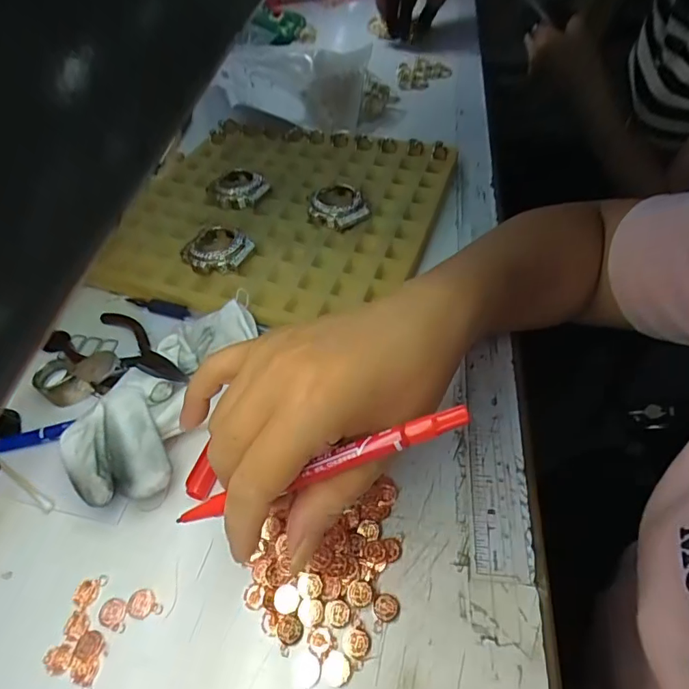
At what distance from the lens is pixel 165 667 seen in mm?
215

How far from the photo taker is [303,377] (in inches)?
7.12

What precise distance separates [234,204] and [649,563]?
381 mm

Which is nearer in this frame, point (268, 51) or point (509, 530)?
point (509, 530)

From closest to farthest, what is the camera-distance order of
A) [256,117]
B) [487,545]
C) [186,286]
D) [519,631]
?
[519,631] < [487,545] < [186,286] < [256,117]

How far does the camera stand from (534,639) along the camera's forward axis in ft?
0.695

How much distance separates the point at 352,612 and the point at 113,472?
0.461ft

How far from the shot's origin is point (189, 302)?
348 millimetres

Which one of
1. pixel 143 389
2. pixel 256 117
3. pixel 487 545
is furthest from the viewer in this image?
pixel 256 117

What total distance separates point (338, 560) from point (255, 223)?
0.891 ft

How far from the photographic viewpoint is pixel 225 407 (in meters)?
0.205

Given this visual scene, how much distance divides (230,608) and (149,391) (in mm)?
129

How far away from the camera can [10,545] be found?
0.253 m

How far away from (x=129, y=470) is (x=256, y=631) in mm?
103

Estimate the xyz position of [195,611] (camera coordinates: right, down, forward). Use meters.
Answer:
(-0.072, 0.128, 0.228)

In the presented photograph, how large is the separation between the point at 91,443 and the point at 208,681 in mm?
130

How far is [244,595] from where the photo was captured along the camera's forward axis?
0.752 feet

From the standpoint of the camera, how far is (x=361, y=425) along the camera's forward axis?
18.3 cm

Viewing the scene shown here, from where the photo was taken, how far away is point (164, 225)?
39.9cm

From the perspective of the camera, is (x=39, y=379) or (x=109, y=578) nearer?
(x=109, y=578)

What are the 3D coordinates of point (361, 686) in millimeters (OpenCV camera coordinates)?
(7, 147, 204)

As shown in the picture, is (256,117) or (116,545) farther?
(256,117)

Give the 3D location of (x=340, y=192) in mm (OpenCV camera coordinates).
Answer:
(-3, -130, 405)
